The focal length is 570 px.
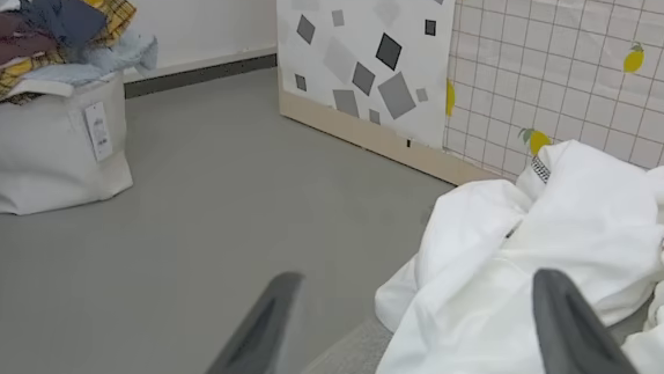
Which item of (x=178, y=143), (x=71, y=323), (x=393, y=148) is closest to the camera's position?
(x=71, y=323)

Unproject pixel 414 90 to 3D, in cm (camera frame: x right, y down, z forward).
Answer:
(18.9, -21.8, 129.6)

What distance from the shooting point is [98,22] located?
3.795 feet

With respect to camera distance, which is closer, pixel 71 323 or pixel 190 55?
pixel 71 323

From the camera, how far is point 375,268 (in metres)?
1.046

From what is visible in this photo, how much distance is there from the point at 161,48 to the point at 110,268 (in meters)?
0.949

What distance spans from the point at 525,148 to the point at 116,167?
0.879 metres

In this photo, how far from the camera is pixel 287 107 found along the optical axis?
64.58 inches

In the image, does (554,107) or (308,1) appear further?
(308,1)

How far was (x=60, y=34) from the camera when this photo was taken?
44.06 inches

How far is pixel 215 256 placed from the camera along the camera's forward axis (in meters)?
1.114

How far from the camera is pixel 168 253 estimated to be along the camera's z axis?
44.64 inches

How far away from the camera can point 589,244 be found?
0.305m

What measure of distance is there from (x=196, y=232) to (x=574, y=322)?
1.151 m

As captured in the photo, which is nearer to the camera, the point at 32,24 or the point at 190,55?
the point at 32,24

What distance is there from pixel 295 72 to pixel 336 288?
2.421 ft

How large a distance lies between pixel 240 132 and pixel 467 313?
4.709 feet

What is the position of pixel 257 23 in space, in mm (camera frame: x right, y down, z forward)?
(-246, -551, 2026)

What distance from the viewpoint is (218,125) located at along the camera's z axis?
1719 millimetres

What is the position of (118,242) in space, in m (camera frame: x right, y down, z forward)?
(-0.422, 0.112, 1.171)

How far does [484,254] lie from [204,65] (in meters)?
1.775

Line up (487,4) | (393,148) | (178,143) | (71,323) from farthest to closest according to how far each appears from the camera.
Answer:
1. (178,143)
2. (393,148)
3. (487,4)
4. (71,323)

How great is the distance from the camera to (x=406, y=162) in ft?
4.579
